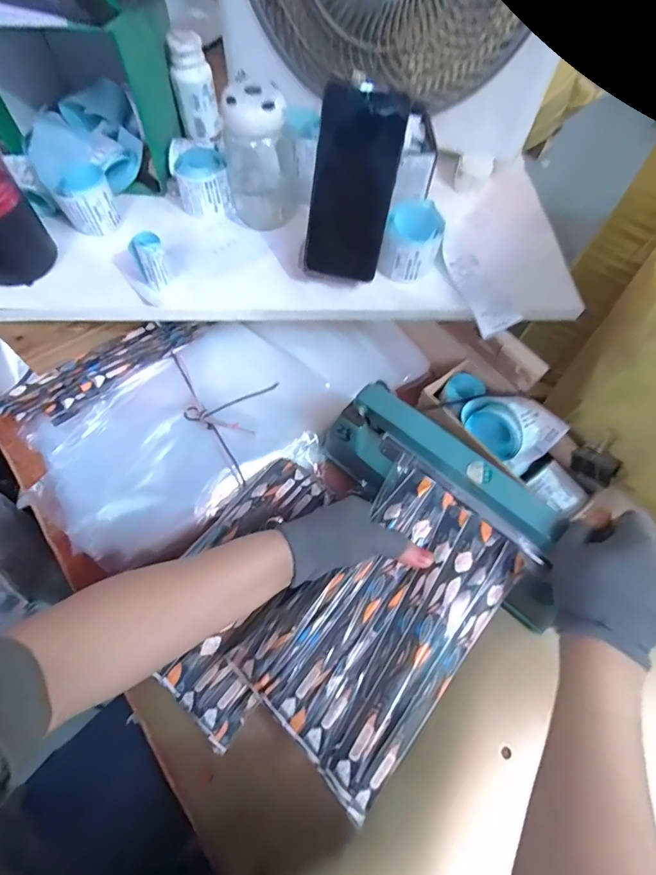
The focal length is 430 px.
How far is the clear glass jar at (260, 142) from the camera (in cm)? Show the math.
Edges: (243, 72), (264, 231)
Physical size across the view: about 17.8 cm
Apparent size = sqrt((264 - 243)^2 + (231 - 72)^2) = 160 px
Depth = focal length * physical size / apparent size = 430 * 17.8 / 160 = 47.8 cm
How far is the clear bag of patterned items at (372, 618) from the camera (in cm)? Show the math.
Edges: (481, 517), (295, 739)
Physical size across the view: about 24.8 cm
Apparent size = sqrt((481 - 295)^2 + (739 - 517)^2) = 290 px
Depth = focal length * physical size / apparent size = 430 * 24.8 / 290 = 36.8 cm
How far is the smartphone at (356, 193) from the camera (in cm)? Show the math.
Edges: (372, 91), (338, 278)
Physical size across the view: about 18.5 cm
Apparent size = sqrt((372 - 338)^2 + (278 - 91)^2) = 190 px
Depth = focal length * physical size / apparent size = 430 * 18.5 / 190 = 41.9 cm
